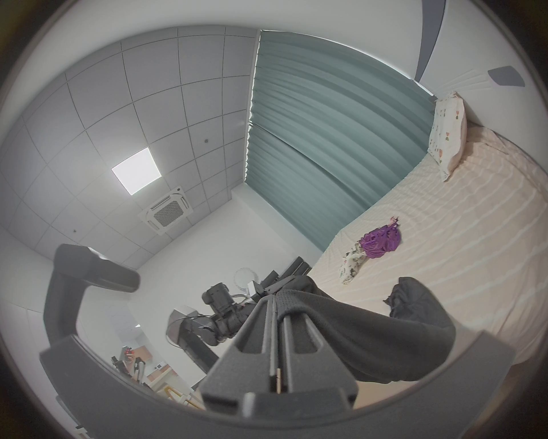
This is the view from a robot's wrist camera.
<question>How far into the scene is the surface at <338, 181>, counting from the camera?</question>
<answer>206 cm</answer>
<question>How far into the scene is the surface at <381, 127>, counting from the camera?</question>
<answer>123 cm</answer>
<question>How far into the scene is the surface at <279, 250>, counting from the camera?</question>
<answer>353 cm</answer>
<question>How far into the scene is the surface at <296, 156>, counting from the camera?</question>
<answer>231 cm</answer>
